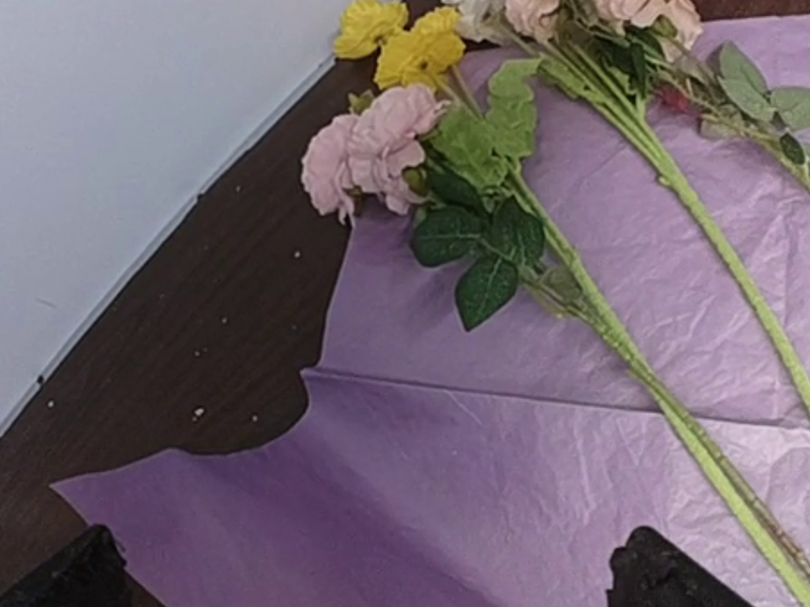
Query: Work out how much the end effector should move sideways and vertically to point at the yellow flower located at column 372, row 22.
Options: right 2 mm, up 66 mm | right 2 mm, down 66 mm
Result: right 2 mm, up 66 mm
Query: Please find the distance between the pink bloom located at column 329, row 184 and the gripper's fingertips.
Options: 204 mm | 313 mm
Result: 313 mm
Query: Depth estimate for the yellow flower located at column 372, row 22, please.
Options: 249 mm | 468 mm
Result: 468 mm
